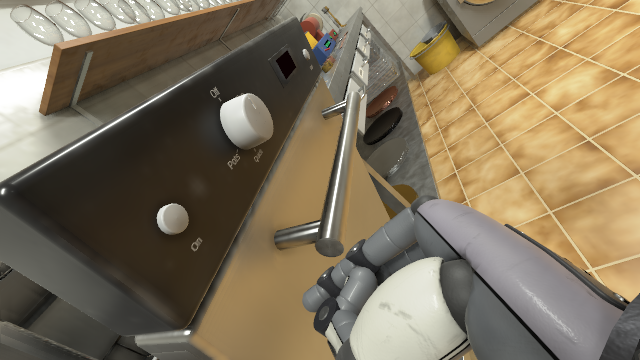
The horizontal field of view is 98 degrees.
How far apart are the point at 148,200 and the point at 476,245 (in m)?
0.143

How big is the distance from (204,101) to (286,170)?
0.108 meters

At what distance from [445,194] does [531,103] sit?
62.6 centimetres

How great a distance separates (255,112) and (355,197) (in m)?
0.292

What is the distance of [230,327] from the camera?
16.7cm

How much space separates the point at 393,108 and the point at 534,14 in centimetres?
116.6

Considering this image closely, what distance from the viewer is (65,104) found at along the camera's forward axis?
874mm

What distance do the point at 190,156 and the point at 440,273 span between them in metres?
0.153

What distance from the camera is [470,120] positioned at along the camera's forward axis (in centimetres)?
172.0

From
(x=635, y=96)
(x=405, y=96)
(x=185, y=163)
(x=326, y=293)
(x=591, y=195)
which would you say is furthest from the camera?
(x=405, y=96)

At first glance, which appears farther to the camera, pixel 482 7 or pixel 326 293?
pixel 482 7

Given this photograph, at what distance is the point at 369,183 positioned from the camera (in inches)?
23.16

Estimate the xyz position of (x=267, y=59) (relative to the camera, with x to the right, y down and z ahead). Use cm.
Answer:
(-5.8, -13.2, 30.7)

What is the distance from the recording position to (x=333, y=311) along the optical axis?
0.109 metres

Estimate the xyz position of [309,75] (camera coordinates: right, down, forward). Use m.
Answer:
(-0.016, -0.157, 0.422)

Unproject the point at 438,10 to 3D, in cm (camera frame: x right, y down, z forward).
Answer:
(110.3, -157.7, 260.7)

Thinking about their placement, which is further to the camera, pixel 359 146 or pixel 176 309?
pixel 359 146

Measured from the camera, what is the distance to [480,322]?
6.0cm

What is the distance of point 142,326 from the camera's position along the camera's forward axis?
0.142 m

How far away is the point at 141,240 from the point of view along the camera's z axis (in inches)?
5.15

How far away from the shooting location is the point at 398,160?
4.785ft

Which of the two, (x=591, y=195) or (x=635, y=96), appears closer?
(x=591, y=195)

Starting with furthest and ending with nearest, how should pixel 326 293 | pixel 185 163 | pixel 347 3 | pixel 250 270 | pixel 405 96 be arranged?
1. pixel 347 3
2. pixel 405 96
3. pixel 250 270
4. pixel 185 163
5. pixel 326 293
